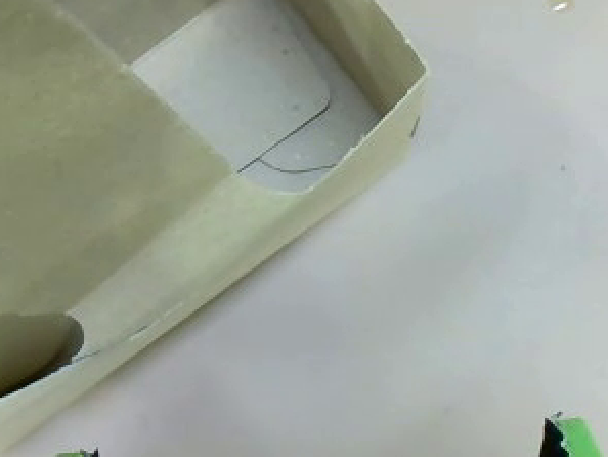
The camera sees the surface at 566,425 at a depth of 121 mm.
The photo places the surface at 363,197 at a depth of 243 mm.
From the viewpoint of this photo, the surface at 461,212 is 238 mm away.
